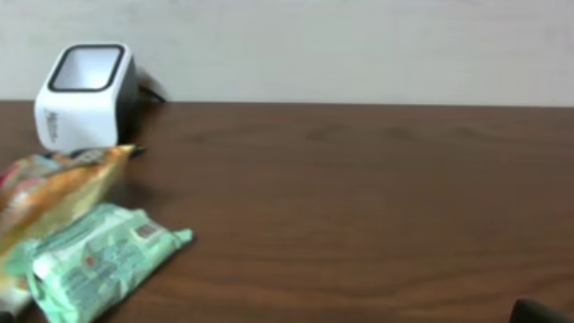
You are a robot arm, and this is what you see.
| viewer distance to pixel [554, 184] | 17.7 in |
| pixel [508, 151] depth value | 19.7 in |
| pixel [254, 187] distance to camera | 17.4 in |
